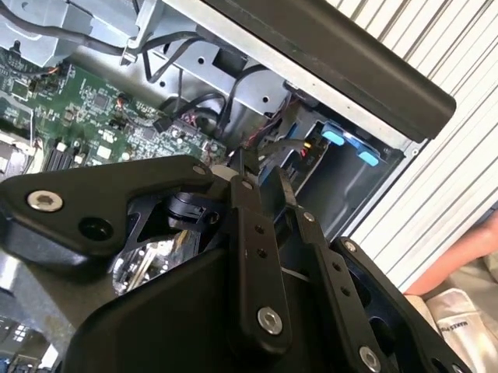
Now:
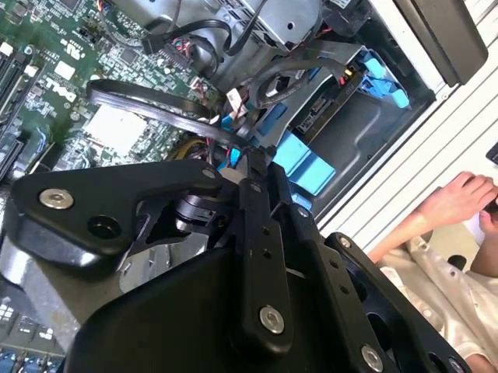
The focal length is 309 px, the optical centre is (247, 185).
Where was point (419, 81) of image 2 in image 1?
[382, 143]
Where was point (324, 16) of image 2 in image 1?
[290, 91]
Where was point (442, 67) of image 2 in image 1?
[402, 129]
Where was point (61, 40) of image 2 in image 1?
[99, 131]
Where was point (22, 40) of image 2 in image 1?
[73, 136]
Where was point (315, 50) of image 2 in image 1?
[293, 114]
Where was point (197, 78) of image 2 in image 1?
[206, 142]
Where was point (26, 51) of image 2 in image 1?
[75, 144]
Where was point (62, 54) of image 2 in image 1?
[101, 141]
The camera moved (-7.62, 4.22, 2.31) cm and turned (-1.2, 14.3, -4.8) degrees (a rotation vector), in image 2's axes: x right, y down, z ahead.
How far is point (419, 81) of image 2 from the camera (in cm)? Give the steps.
Match in image 1: (382, 143)
Lens distortion: small
Corrected for the turn = (382, 143) rotated by (1.2, -14.3, 4.8) degrees = (301, 147)
Parallax in x = 301 − 419 = -118 px
Pixels from centre = 301 − 247 = 54 px
Depth = (focal length × move right − pixels from centre × move ahead) / parallax = (309 × (-7.62) − 54 × 2.31) / (-118) = (-2354.58 − 124.74) / (-118) = -2479.32 / (-118) = 21.0 cm
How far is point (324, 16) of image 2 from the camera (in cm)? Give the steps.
Match in image 1: (290, 91)
Lens distortion: small
Corrected for the turn = (290, 91) rotated by (1.2, -14.3, 4.8) degrees = (221, 85)
Parallax in x = 221 − 324 = -103 px
Pixels from centre = 221 − 247 = -26 px
Depth = (focal length × move right − pixels from centre × move ahead) / parallax = (309 × (-7.62) − (-26) × 2.31) / (-103) = (-2354.58 − (-60.06)) / (-103) = -2294.52 / (-103) = 22.3 cm
